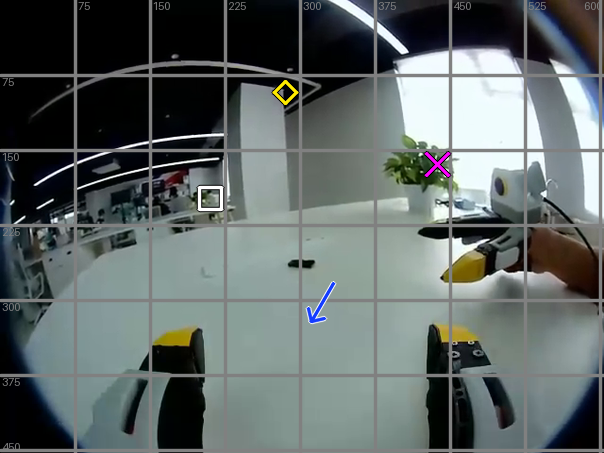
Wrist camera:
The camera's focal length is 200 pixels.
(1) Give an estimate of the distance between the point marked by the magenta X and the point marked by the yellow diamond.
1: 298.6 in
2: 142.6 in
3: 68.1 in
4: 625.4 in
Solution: 2
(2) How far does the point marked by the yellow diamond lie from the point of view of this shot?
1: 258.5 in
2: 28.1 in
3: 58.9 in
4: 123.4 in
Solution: 4
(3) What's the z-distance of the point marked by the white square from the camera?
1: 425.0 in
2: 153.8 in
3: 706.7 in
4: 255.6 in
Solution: 2
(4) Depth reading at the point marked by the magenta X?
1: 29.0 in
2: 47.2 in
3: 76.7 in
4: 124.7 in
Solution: 1
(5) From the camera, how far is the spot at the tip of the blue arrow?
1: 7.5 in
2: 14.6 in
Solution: 1
